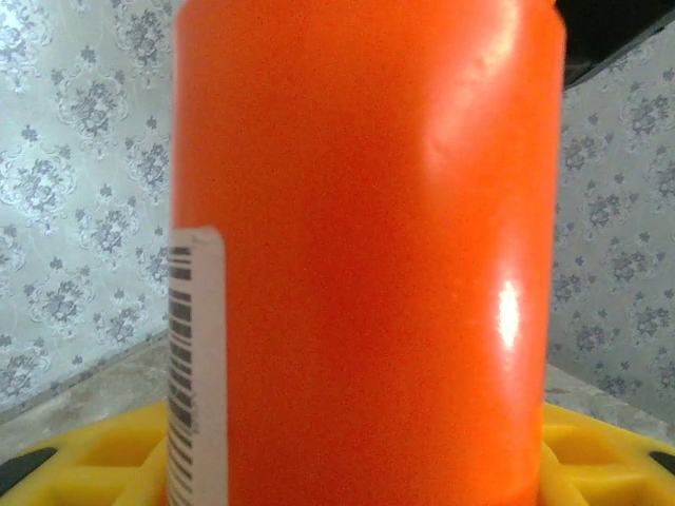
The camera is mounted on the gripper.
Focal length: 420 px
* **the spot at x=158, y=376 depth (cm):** 49.0
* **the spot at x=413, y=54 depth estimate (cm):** 4.1
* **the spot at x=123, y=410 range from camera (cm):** 44.1
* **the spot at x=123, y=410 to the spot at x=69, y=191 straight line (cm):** 23.5
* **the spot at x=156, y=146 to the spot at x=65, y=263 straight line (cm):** 15.5
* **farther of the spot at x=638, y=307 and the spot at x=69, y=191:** spot at x=638, y=307
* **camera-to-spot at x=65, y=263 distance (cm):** 42.0
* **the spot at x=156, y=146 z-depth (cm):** 45.7
